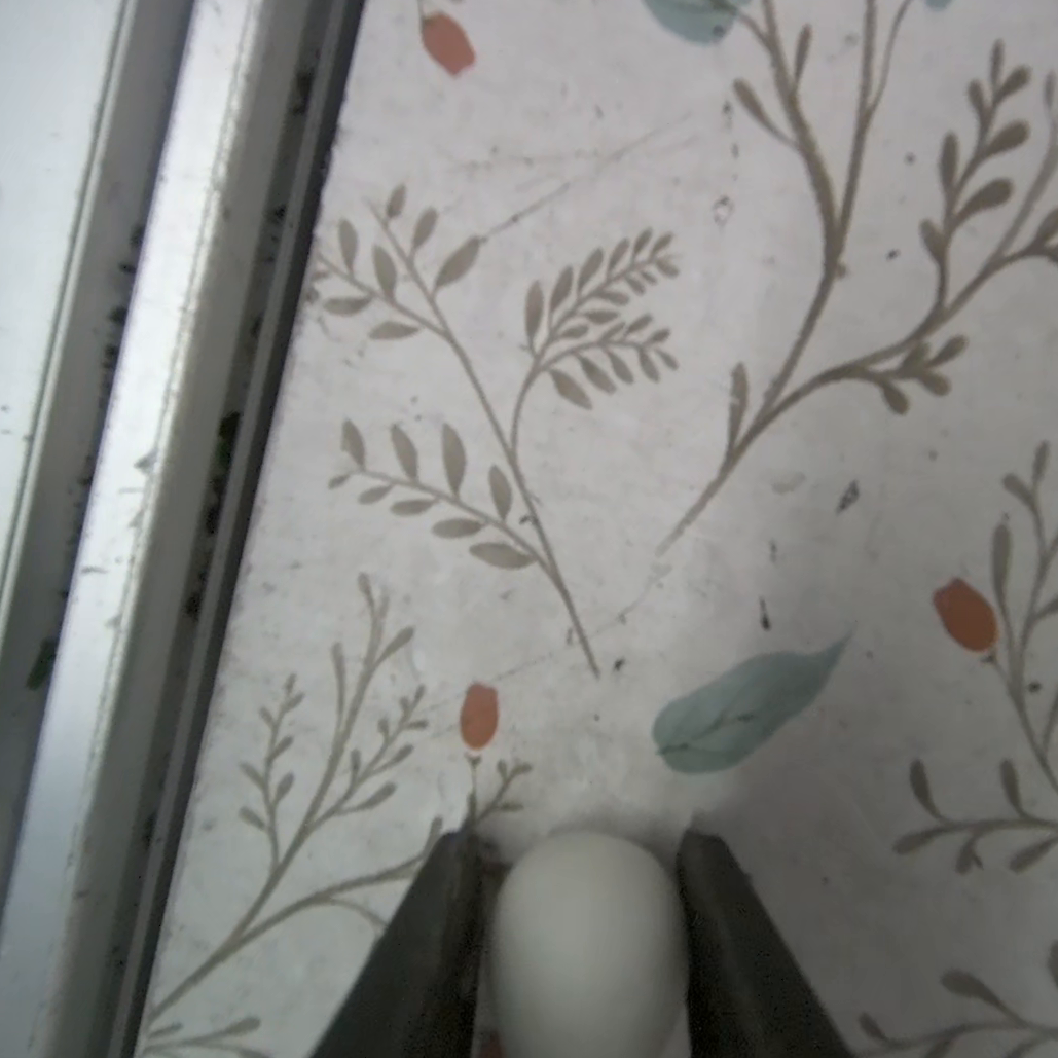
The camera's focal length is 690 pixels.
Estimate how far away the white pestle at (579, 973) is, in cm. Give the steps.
Real size ≈ 2.3 cm
Opposite edges: (490, 973), (686, 973)
Size in pixels = 686 - 490 = 196 px
Distance = focal length · real size / size in pixels = 690 · 2.3 / 196 = 8.1 cm
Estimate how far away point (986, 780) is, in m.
0.10
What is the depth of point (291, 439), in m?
0.10
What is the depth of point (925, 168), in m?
0.10
